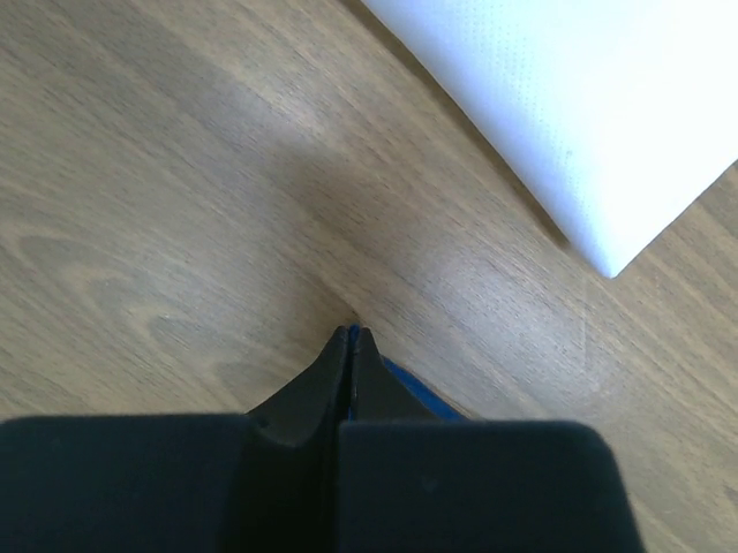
- Please tell me the depth of the spot at column 216, row 48 as seen from the camera. Answer in meters.
- 0.129 meters
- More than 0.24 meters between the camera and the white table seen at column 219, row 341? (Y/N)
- no white table visible
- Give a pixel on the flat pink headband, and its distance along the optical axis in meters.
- no flat pink headband in this image
- Depth of the spot at column 412, row 164 from the viewer (meters)?
- 0.141 meters
- Would you say the wooden worktop seen at column 173, row 207 lies more than 0.077 meters from where the camera is? (Y/N)
- Y
